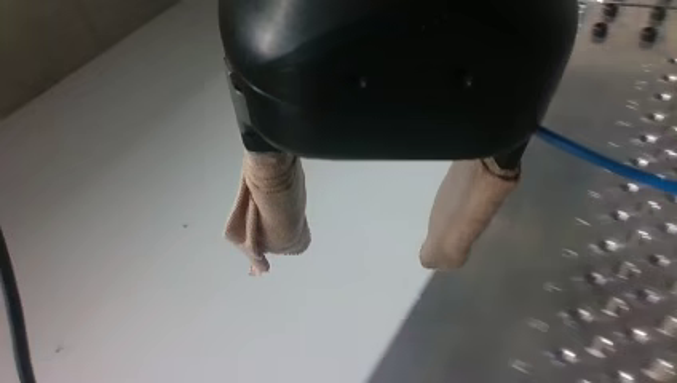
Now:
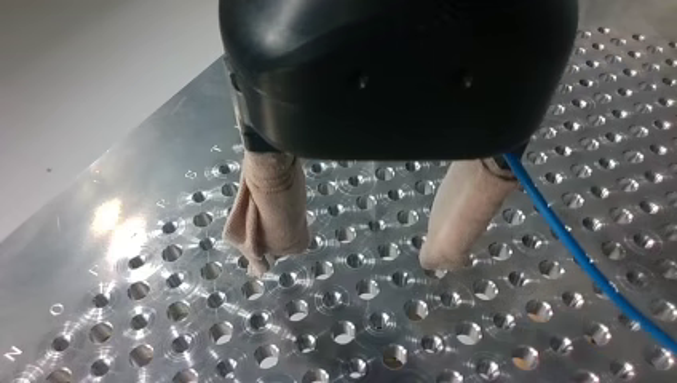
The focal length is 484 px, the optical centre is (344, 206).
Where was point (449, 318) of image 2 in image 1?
out of view
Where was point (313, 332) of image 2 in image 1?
out of view
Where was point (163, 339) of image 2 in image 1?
out of view
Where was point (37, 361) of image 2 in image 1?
out of view
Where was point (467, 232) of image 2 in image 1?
moved
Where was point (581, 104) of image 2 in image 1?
out of view
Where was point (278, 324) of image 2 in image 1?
out of view
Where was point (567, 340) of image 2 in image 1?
out of view
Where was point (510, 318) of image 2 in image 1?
out of view
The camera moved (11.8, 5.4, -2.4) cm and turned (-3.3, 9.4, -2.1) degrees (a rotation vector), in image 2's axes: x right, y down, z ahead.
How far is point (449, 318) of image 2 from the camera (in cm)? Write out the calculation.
Same point in image 1: out of view, so can't triangulate
Estimated depth ≈ 17.9 cm
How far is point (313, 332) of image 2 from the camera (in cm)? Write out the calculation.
Same point in image 1: out of view, so can't triangulate
Estimated depth ≈ 17.8 cm
